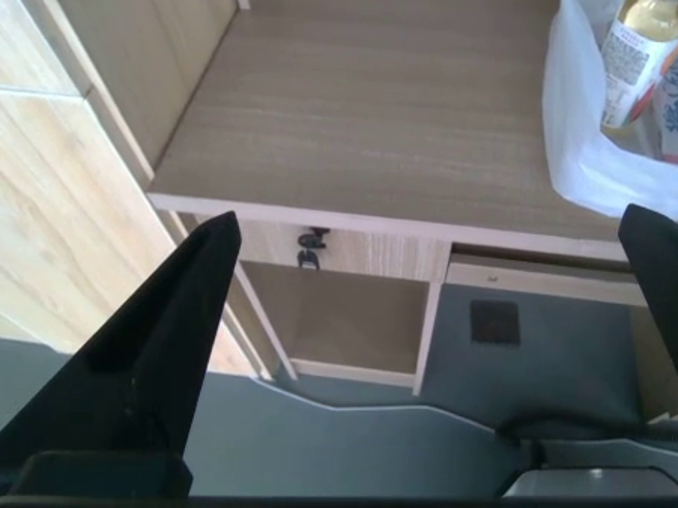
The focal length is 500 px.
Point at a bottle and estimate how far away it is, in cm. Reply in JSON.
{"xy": [654, 20], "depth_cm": 42.8}
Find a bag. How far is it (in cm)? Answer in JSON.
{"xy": [627, 175], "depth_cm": 40.6}
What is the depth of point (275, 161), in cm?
50.3
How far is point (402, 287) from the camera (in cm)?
104.8
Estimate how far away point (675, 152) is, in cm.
48.2
